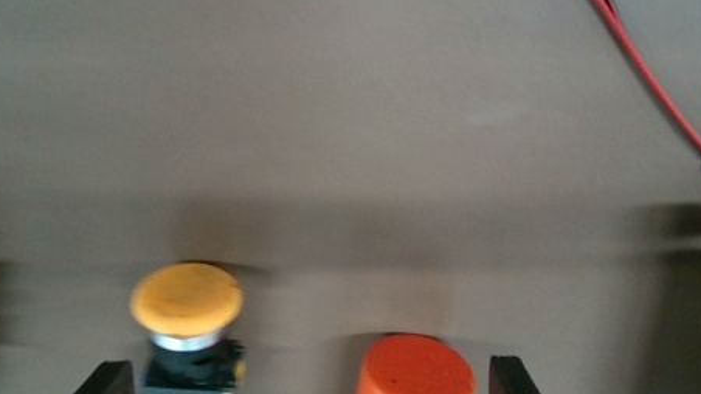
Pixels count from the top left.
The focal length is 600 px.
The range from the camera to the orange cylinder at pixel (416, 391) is 23.1 cm.
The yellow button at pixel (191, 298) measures 3.9 cm across.
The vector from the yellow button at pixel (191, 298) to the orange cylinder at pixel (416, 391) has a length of 9.3 cm.
